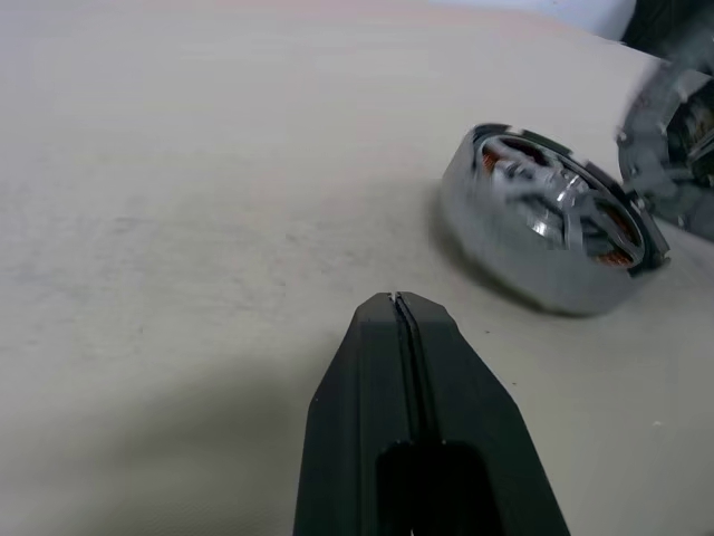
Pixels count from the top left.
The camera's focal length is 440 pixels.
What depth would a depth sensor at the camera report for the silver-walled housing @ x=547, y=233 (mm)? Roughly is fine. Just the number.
160

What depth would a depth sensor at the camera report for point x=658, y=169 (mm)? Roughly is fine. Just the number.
172

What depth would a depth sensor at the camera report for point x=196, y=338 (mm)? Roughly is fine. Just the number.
137

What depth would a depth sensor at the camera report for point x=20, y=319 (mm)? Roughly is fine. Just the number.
132

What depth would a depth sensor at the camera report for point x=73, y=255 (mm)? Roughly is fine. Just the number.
156

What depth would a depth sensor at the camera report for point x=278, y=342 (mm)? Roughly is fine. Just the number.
139

